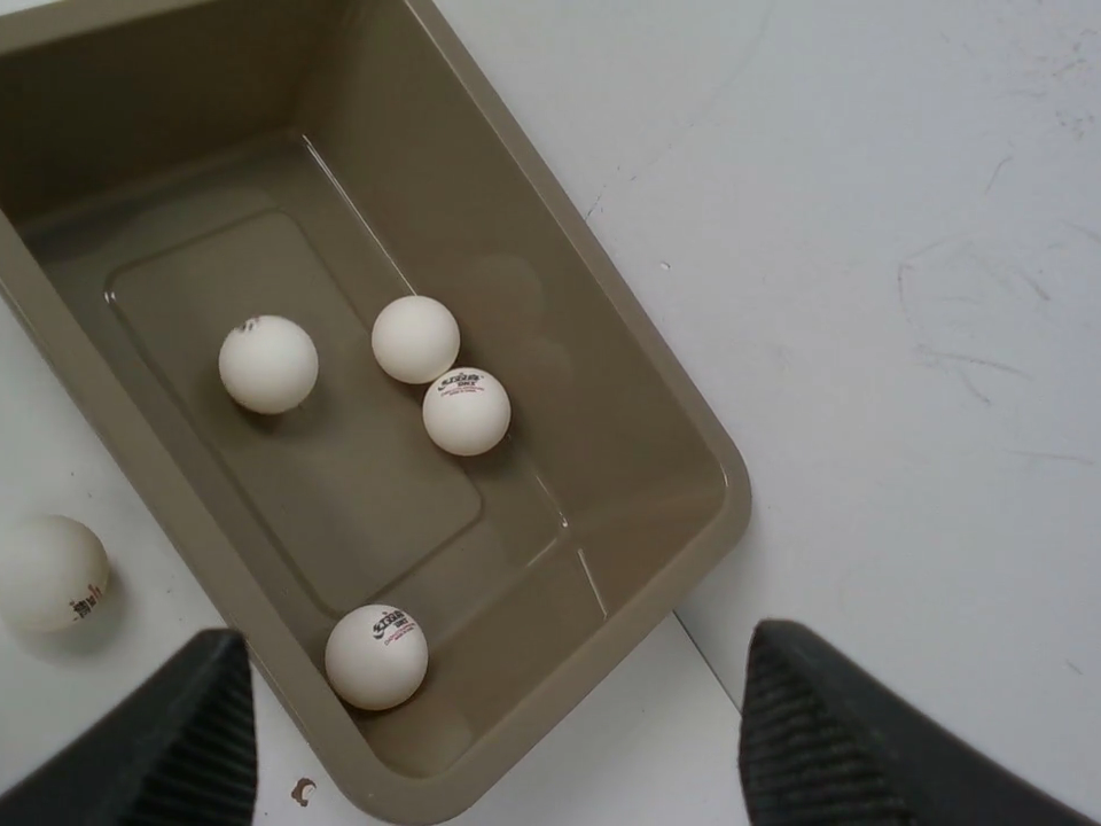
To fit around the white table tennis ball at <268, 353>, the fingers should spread 4.0 centimetres.
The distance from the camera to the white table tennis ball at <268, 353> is 41.6 centimetres.
